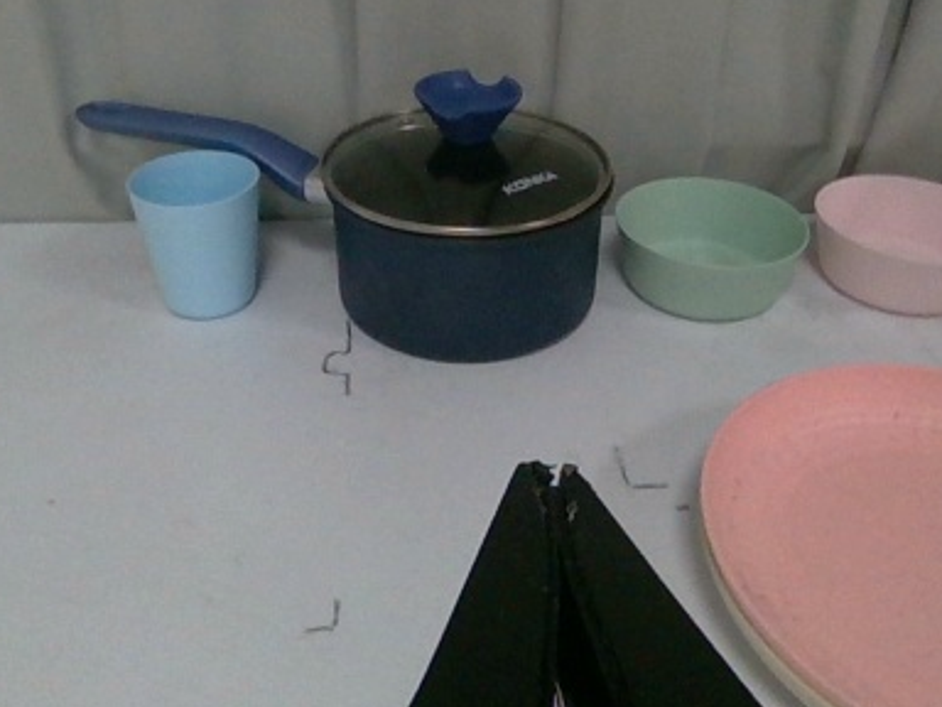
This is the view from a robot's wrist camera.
Prompt: Looking at the picture, what's the actual width of the green bowl at column 729, row 231? Spell it out.
Response: one hundred fourteen millimetres

Prompt: depth from camera for the pink bowl at column 916, row 227
Spell it out.
Response: six hundred sixty millimetres

Prompt: Find the depth of the green bowl at column 729, row 231. Spell it out.
Response: six hundred fifty-three millimetres

